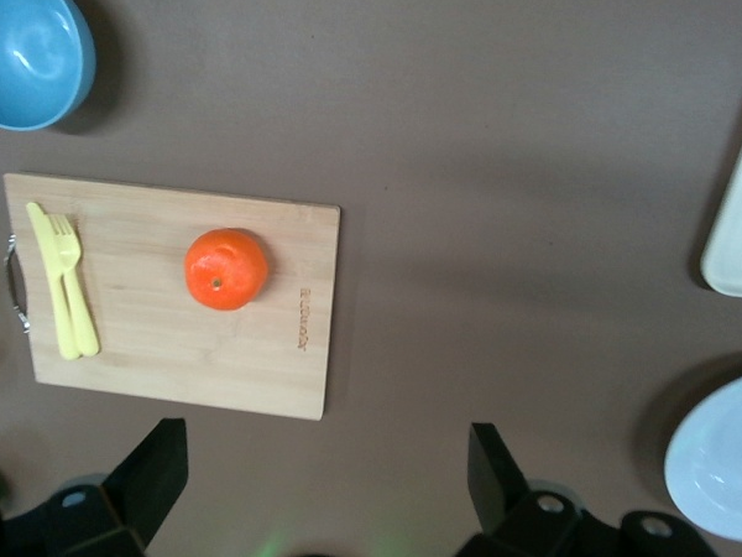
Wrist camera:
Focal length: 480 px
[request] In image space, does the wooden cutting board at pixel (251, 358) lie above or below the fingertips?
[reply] In the shot, the wooden cutting board at pixel (251, 358) is above the fingertips.
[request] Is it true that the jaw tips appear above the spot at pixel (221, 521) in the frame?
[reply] Yes.
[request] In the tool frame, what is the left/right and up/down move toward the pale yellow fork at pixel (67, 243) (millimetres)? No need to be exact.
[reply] The planar move that aligns the end effector with the pale yellow fork is 281 mm left and 59 mm up.
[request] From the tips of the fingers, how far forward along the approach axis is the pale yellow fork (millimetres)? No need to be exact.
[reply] The forward offset of the pale yellow fork from the gripper's fingertips along the gripper's axis is 316 mm.
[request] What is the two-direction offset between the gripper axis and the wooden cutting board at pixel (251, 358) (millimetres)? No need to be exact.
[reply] The in-plane displacement from the gripper axis to the wooden cutting board at pixel (251, 358) amounts to 105 mm left and 65 mm down.
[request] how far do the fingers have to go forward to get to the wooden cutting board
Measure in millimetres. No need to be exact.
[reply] In the gripper's forward direction, the gap from the tips to the wooden cutting board measures 343 mm.
